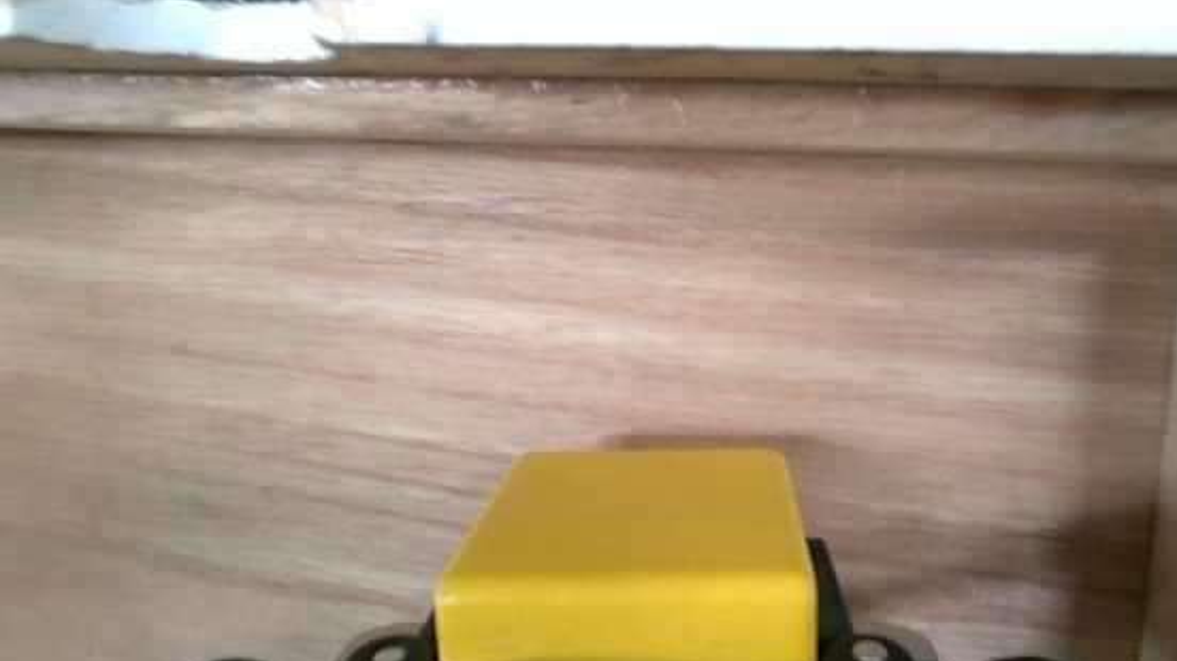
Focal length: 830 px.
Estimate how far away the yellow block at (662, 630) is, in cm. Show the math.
Physical span ≈ 4.8 cm
Endpoints: (438, 630), (815, 630)
Span in pixels = 815 - 438 = 377 px
Depth = focal length * physical span / span in pixels = 830 * 4.8 / 377 = 10.6 cm
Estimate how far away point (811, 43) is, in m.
0.093
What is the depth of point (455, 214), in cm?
16.8
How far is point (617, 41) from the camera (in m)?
0.094
